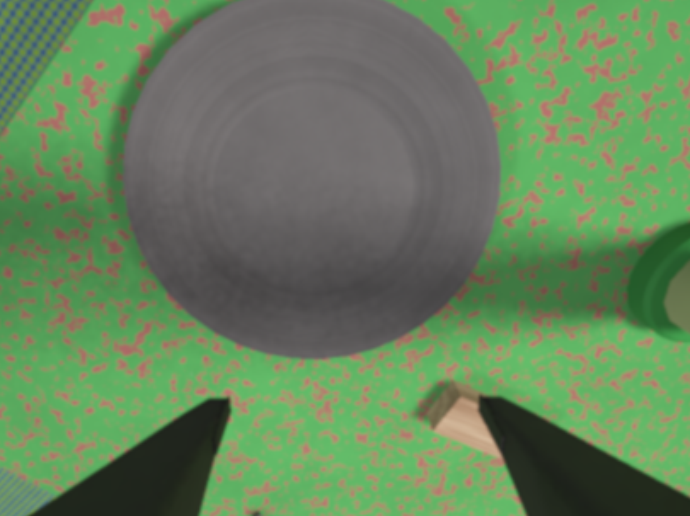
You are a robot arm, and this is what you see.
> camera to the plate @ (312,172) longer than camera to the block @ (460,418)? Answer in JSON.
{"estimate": false}
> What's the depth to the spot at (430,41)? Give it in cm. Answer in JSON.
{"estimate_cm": 23.1}
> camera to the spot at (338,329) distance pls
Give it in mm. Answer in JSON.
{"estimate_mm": 303}
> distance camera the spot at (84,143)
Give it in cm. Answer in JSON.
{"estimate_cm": 25.7}
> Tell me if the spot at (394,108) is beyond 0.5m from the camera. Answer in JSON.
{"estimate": false}
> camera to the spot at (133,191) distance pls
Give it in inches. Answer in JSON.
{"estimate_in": 9.7}
